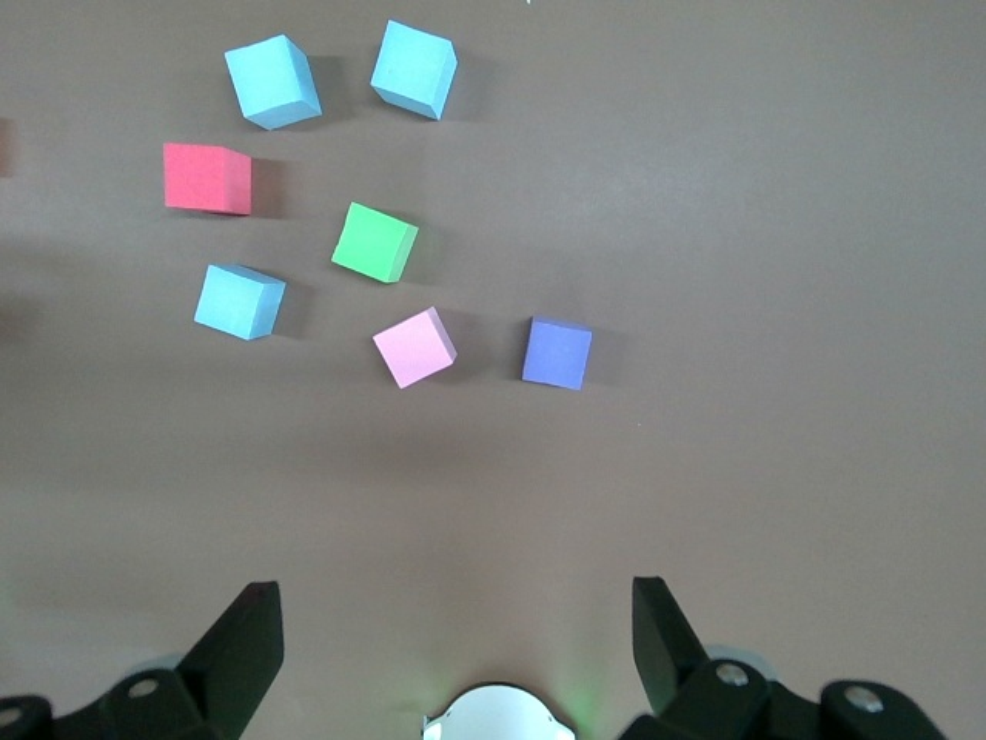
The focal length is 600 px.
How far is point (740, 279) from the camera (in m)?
0.630
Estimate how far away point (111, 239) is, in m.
0.651
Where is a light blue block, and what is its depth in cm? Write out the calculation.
Pixel: (241, 296)
Opposite edges: (229, 333), (249, 268)
Size in pixels = √((249 − 229)² + (333 − 268)²) = 68 px
Physical size ≈ 7.0 cm
Distance from the camera = focal length × physical size ÷ size in pixels = 600 × 7.0 ÷ 68 = 61.8 cm
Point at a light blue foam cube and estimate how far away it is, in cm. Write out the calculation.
Pixel: (268, 70)
Opposite edges: (236, 94), (309, 72)
Size in pixels = √((309 − 236)² + (94 − 72)²) = 76 px
Physical size ≈ 7.4 cm
Distance from the camera = focal length × physical size ÷ size in pixels = 600 × 7.4 ÷ 76 = 58.4 cm
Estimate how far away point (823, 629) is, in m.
0.702
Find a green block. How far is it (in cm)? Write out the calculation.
Pixel: (375, 245)
Opposite edges: (342, 231), (408, 257)
Size in pixels = √((408 − 342)² + (257 − 231)²) = 71 px
Physical size ≈ 6.9 cm
Distance from the camera = focal length × physical size ÷ size in pixels = 600 × 6.9 ÷ 71 = 58.3 cm
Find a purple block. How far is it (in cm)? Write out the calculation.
Pixel: (416, 347)
Opposite edges: (386, 363), (446, 333)
Size in pixels = √((446 − 386)² + (363 − 333)²) = 67 px
Physical size ≈ 6.7 cm
Distance from the camera = focal length × physical size ÷ size in pixels = 600 × 6.7 ÷ 67 = 60.0 cm
